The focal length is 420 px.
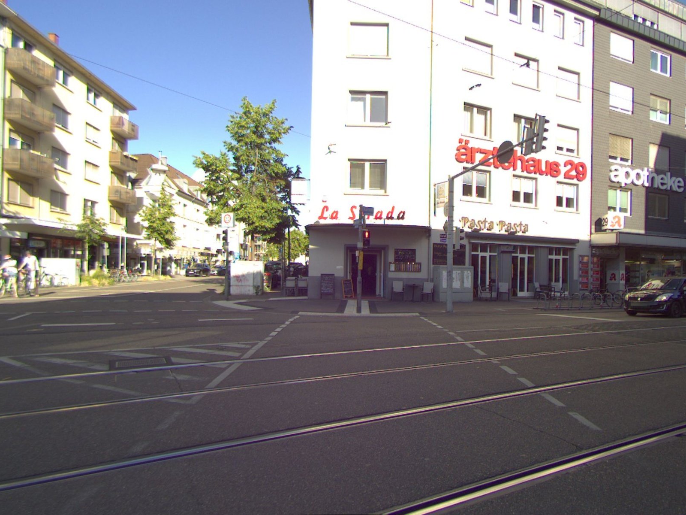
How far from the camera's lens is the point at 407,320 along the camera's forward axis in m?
12.0

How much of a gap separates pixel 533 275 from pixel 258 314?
53.2ft

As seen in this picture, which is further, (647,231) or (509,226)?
(647,231)

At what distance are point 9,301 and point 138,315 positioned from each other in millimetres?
6637

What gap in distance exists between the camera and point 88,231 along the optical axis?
93.9 feet

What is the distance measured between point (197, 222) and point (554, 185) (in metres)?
52.1

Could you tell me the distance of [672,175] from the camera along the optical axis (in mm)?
28058

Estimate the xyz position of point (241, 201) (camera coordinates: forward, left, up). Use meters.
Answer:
(23.35, 5.58, 2.94)

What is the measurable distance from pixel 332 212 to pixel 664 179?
23.5 m

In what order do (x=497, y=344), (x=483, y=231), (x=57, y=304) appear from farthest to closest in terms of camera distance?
(x=483, y=231), (x=57, y=304), (x=497, y=344)

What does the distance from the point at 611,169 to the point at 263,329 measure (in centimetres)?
2464

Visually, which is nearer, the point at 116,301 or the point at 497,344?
the point at 497,344

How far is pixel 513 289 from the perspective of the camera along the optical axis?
902 inches

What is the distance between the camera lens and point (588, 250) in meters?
24.6

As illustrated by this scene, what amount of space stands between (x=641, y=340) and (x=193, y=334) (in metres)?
9.41

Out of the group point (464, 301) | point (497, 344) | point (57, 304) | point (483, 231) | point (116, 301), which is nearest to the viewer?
point (497, 344)

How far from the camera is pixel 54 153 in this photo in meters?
32.0

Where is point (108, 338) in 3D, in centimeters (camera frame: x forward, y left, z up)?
(808, 444, -148)

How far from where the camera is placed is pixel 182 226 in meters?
58.2

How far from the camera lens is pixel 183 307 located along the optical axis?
1420 cm

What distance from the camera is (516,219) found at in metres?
22.1

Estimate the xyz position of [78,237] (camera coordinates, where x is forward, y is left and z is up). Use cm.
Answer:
(3475, 2149, 152)

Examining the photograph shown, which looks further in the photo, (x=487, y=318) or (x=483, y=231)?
(x=483, y=231)
